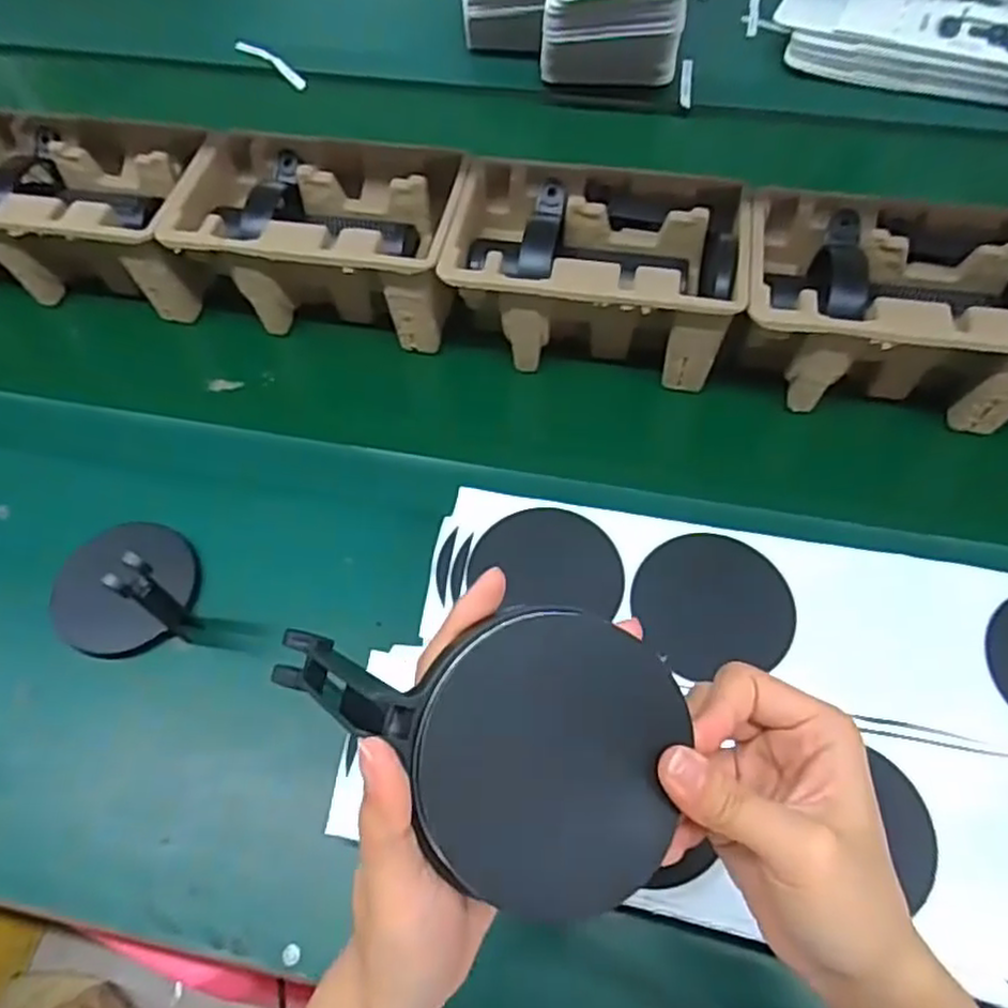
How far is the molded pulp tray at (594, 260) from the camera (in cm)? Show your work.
Opposite edges: (437, 274), (749, 274)
Actual size ≈ 25.6 cm
Size in pixels = 749 - 437 = 312 px
Focal length ≈ 730 px
Distance = focal length * actual size / size in pixels = 730 * 25.6 / 312 = 59.9 cm
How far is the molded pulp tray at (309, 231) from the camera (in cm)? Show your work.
Opposite edges: (155, 231), (447, 231)
Actual size ≈ 25.2 cm
Size in pixels = 447 - 155 = 292 px
Distance = focal length * actual size / size in pixels = 730 * 25.2 / 292 = 63.0 cm
